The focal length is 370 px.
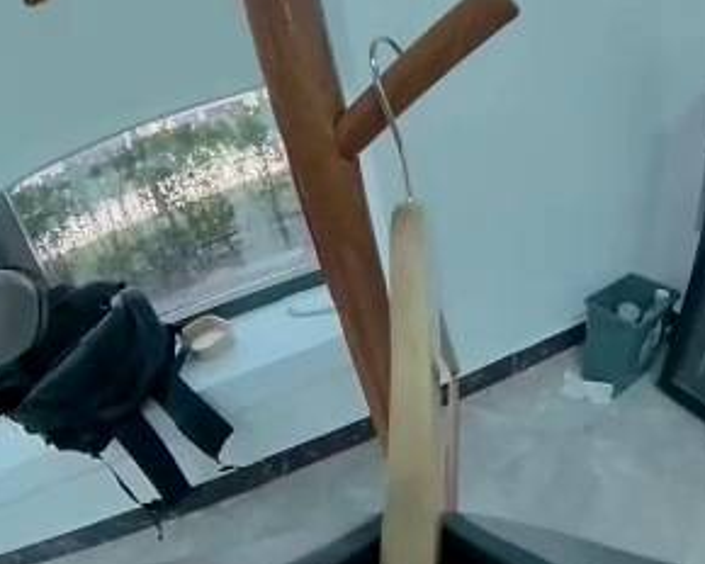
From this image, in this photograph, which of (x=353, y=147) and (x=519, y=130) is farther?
(x=519, y=130)

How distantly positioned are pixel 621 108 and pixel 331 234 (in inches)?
43.62

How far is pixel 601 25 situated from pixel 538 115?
0.333m

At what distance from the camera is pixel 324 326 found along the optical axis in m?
0.906

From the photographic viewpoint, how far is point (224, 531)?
84.0 centimetres

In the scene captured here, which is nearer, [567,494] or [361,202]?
[361,202]

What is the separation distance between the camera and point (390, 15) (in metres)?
0.638

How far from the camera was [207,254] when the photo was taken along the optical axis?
106.4cm

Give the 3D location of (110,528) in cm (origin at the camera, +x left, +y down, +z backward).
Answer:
(73.4, 67.3, -84.4)

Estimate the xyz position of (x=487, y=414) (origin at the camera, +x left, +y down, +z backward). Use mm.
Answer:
(-394, 388, -978)

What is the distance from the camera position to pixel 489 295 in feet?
3.091

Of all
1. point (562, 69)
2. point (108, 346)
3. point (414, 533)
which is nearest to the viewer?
point (414, 533)

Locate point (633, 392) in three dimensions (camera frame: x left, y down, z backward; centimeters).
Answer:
(-84.7, 31.7, -87.4)

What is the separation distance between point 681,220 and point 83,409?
1.698 metres

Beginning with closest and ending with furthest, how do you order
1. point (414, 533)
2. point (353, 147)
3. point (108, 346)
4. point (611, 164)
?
1. point (414, 533)
2. point (353, 147)
3. point (108, 346)
4. point (611, 164)

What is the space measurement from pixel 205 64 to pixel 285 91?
0.786 m

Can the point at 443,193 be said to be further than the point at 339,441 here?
No

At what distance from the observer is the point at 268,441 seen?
0.905m

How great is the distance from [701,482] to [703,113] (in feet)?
3.515

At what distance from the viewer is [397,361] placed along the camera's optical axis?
0.103 meters

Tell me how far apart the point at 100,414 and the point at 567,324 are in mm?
1299

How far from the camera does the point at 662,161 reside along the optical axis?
3.111 feet

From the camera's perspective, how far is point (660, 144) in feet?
3.021
